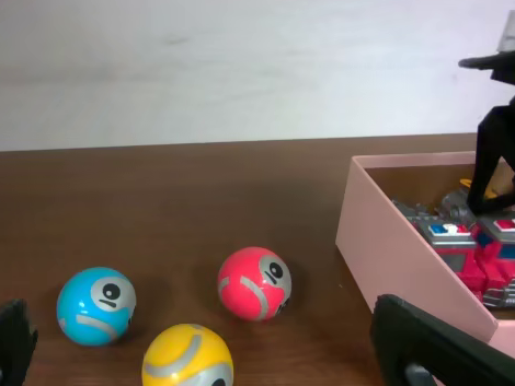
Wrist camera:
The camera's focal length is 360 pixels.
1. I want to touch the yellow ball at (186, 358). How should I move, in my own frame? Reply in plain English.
Measured from the fingertips in the gripper frame, the yellow ball at (186, 358) lies 1.1 cm left, 10.9 cm down and 7.3 cm forward.
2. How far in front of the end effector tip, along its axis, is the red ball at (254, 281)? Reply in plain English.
In the pointing direction, the distance still to close between the jaws and the red ball at (254, 281) is 14.0 cm.
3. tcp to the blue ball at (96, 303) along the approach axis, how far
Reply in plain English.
The forward offset of the blue ball at (96, 303) from the gripper's fingertips along the approach axis is 11.9 cm.
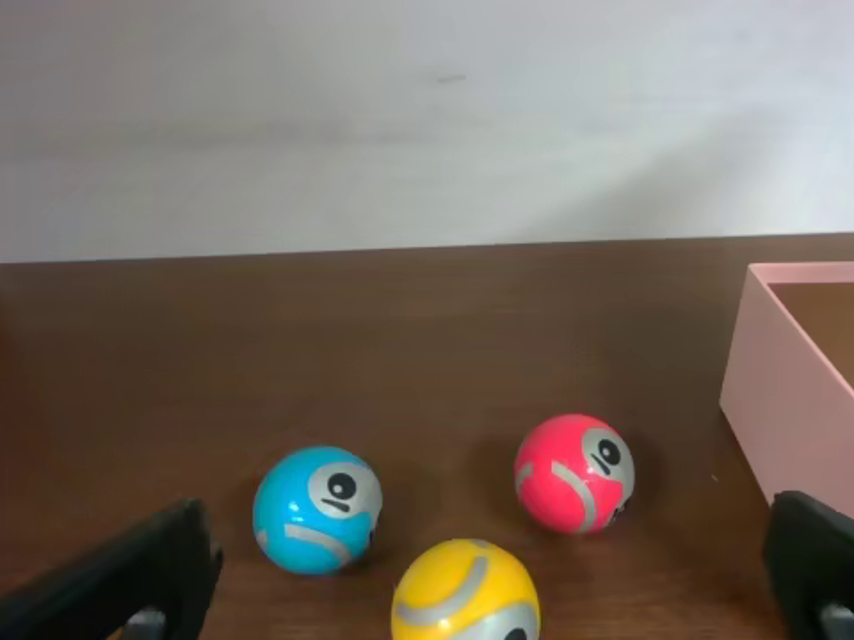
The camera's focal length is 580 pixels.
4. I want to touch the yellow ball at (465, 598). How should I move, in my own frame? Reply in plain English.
Measured from the fingertips in the gripper frame, the yellow ball at (465, 598) lies 1.1 cm left, 10.9 cm down and 7.2 cm forward.
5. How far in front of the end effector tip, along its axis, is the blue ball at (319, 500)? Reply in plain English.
In the pointing direction, the distance still to close between the jaws and the blue ball at (319, 500) is 12.0 cm.
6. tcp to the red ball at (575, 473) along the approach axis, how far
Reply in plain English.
The forward offset of the red ball at (575, 473) from the gripper's fingertips along the approach axis is 13.8 cm.
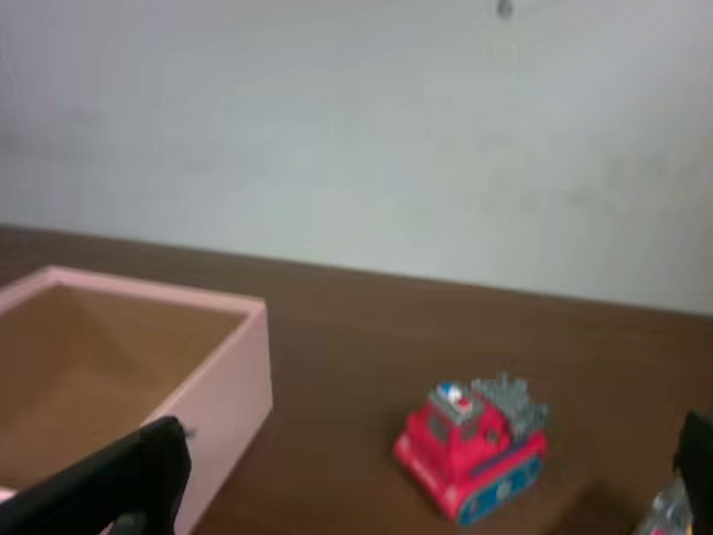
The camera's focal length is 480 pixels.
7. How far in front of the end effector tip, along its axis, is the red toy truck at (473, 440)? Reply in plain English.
In the pointing direction, the distance still to close between the jaws and the red toy truck at (473, 440) is 16.5 cm.
